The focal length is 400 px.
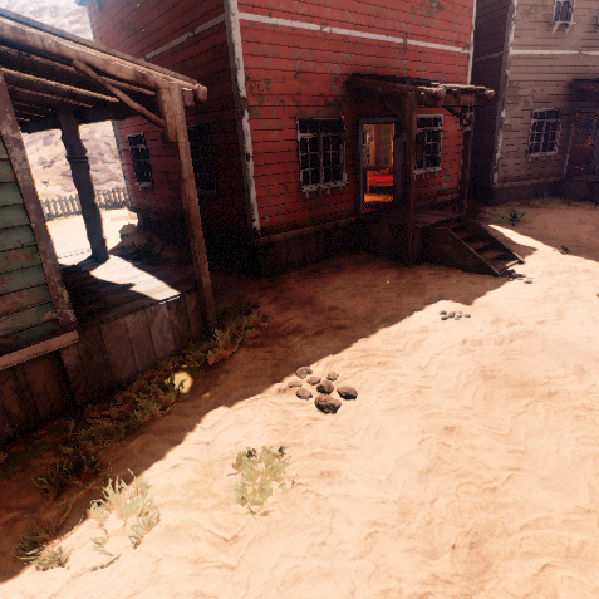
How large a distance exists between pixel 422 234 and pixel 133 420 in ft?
24.1

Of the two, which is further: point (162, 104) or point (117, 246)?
point (117, 246)

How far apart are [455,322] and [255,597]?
15.8 ft

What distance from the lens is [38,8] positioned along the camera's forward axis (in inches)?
1995

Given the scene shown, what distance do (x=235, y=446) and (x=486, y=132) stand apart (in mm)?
13982

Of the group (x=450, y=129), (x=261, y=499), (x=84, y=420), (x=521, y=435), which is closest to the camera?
(x=261, y=499)

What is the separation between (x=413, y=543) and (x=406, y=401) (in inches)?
68.3

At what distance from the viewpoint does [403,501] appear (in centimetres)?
341

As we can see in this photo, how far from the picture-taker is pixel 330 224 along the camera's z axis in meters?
9.70

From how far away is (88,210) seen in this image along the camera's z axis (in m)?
7.42

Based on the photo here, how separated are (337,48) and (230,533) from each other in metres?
9.20

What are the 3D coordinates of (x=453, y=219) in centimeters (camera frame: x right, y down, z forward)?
(381, -198, 979)

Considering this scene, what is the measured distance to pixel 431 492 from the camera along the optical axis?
3.46 m

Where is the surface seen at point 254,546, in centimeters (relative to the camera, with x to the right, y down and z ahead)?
(-35, 196, 319)

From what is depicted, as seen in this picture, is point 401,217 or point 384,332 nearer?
point 384,332

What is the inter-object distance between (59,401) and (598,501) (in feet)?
18.5

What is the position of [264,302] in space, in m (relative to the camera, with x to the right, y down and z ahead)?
(-0.67, 0.05, 7.76)

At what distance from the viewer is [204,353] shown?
18.9ft

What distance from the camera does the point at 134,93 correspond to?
18.6ft

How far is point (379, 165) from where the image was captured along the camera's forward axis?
15202 mm

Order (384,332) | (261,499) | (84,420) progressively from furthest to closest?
(384,332), (84,420), (261,499)

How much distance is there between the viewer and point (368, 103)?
9.63 metres

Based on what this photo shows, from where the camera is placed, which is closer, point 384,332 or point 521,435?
point 521,435
